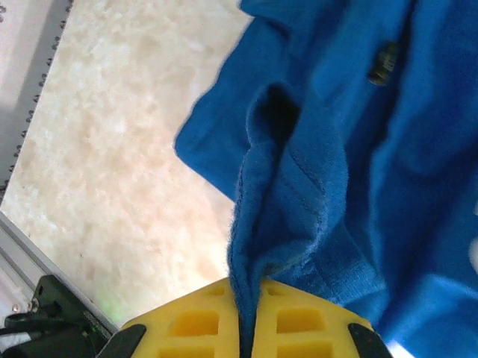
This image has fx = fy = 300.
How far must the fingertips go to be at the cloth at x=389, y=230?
Around 4.6 in.
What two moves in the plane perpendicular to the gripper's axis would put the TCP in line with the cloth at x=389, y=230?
Right 3.5 in and down 1.1 in.
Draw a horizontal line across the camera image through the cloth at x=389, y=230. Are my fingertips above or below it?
Below.
